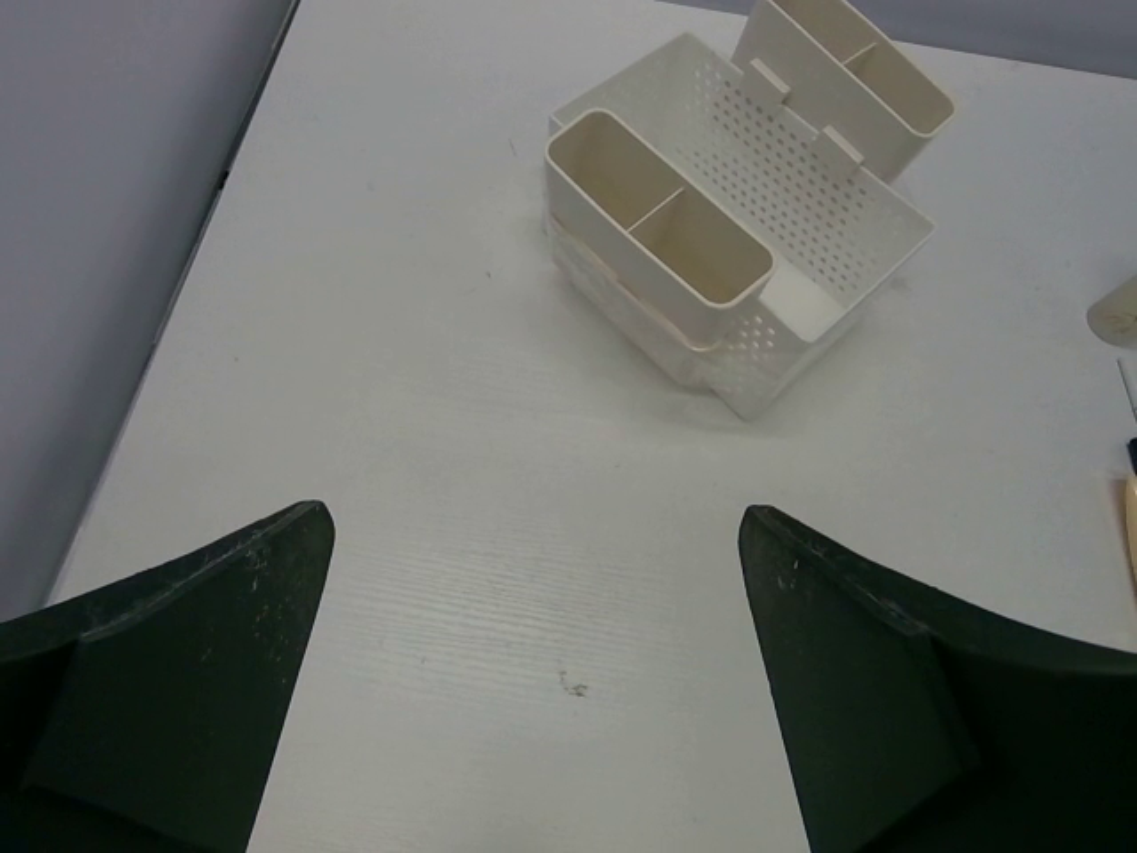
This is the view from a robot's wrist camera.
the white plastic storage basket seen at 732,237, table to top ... 5.4 inches.
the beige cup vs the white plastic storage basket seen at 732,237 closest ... The white plastic storage basket.
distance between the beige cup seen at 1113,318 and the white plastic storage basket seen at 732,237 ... 12.9 inches.
